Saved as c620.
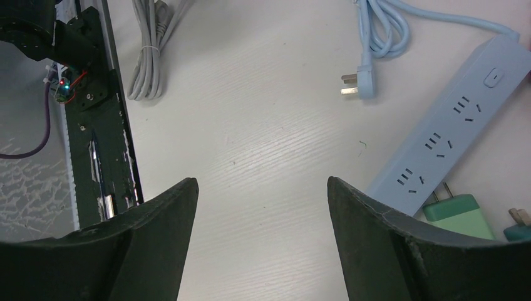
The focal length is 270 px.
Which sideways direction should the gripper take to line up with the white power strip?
Right
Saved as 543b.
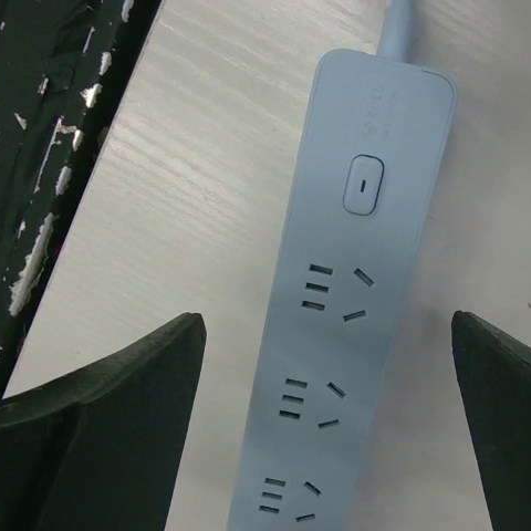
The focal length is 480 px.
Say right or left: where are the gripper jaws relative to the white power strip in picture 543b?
Left
